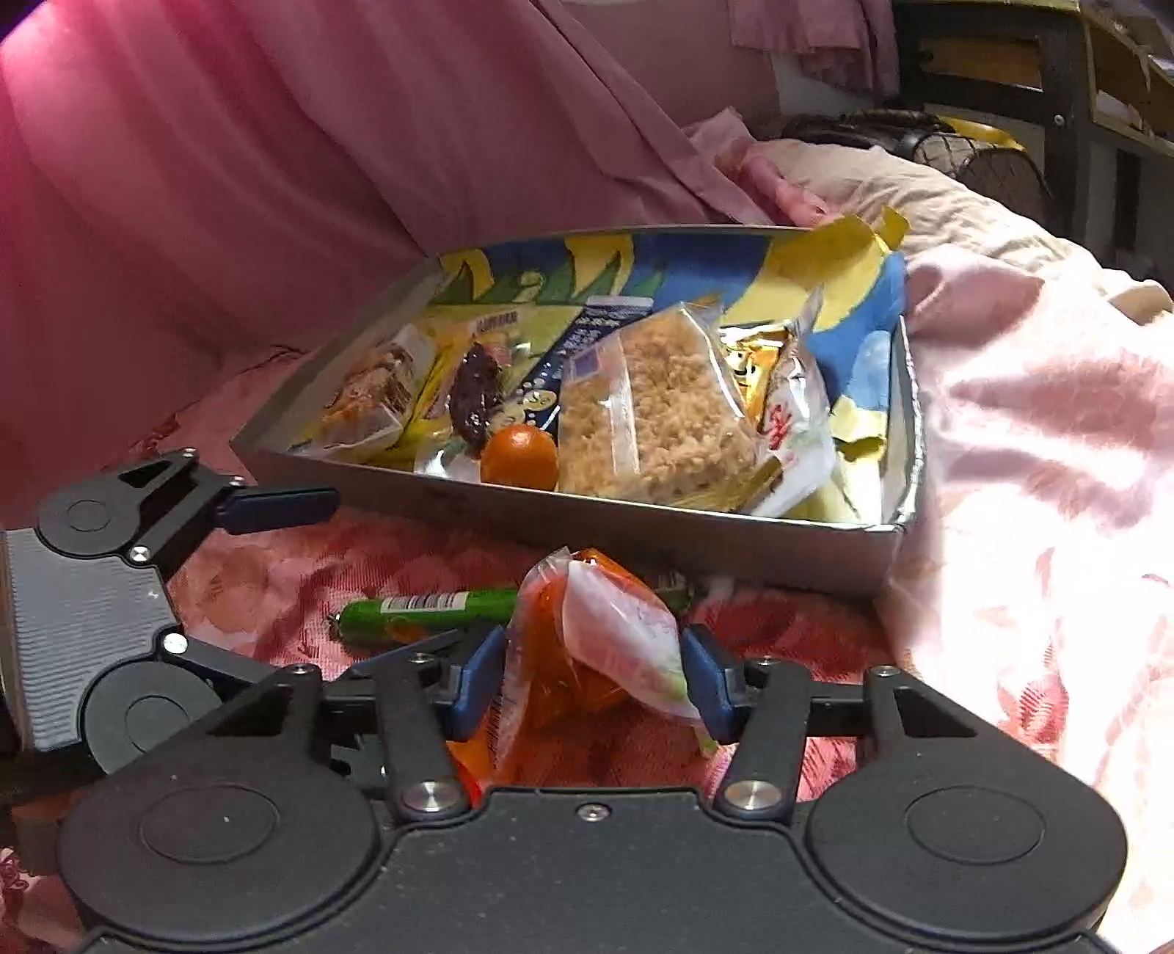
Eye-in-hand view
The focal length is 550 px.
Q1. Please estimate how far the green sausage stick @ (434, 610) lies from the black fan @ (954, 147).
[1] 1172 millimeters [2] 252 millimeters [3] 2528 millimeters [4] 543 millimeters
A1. [4] 543 millimeters

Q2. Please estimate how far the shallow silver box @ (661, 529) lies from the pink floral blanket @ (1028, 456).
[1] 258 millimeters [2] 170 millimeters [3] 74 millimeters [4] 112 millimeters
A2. [2] 170 millimeters

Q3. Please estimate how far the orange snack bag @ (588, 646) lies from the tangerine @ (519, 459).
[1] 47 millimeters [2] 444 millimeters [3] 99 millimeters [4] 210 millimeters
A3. [3] 99 millimeters

